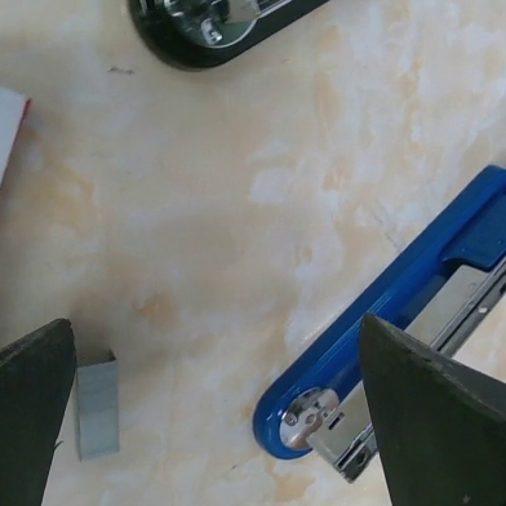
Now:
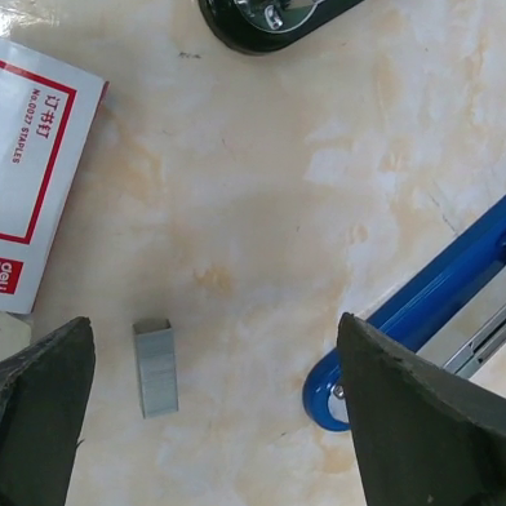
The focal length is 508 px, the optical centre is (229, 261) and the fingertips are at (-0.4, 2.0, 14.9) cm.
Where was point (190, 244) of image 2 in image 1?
[128, 274]
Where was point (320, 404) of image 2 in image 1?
[272, 432]
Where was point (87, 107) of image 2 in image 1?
[6, 128]
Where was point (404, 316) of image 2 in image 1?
[352, 337]
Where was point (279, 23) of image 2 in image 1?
[218, 38]
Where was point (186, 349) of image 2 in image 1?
[128, 385]
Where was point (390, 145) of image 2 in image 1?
[333, 163]
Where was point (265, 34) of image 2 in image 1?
[203, 49]
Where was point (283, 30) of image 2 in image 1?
[222, 45]
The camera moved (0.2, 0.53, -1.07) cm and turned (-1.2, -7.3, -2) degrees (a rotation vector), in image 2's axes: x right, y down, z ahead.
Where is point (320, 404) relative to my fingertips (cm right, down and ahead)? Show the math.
Match in image 1: (272, 432)
Lens distortion: small
Corrected for the turn = (272, 432) rotated by (1.2, 7.3, 2) degrees = (332, 426)
Shift in y = 426 - 404 = 22 px
Pixels from centre = 426 - 261 = 165 px
Depth = (focal length × move down - pixels from centre × move ahead) / shift = (508 × 0.53 - 165 × (-1.07)) / 22 = (269.24 - (-176.55)) / 22 = 445.79 / 22 = 20.3 cm
Right of the camera = (x - centre x) × depth / focal length = (320 - 229) × 20.3 / 508 = 3.6 cm
Down from the camera = (y - centre y) × depth / focal length = (404 - 261) × 20.3 / 508 = 5.7 cm
Offset = (right, down, depth) - fingertips = (3.6, 5.7, 20.3) - (-0.4, 2.0, 14.9) = (4.0, 3.7, 5.4) cm
Between the fingers? no
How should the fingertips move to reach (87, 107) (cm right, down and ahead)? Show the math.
Match in image 1: (6, 128)
Lens distortion: small, but the point shifts too little to triangulate reliably
Estimated depth ≈ 13.0 cm
Right of the camera = (x - centre x) × depth / focal length = (87 - 229) × 13.0 / 508 = -3.6 cm
Down from the camera = (y - centre y) × depth / focal length = (107 - 261) × 13.0 / 508 = -3.9 cm
Offset = (right, down, depth) - fingertips = (-3.6, -3.9, 13.0) - (-0.4, 2.0, 14.9) = (-3.2, -5.9, -1.9) cm
Between the fingers? no
